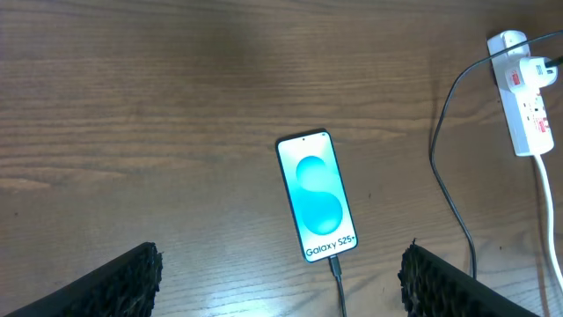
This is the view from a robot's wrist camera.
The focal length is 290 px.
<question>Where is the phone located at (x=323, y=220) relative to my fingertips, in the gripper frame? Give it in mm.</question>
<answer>right 51 millimetres, then down 159 millimetres, then forward 223 millimetres</answer>
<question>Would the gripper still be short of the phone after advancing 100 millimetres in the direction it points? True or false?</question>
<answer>true</answer>
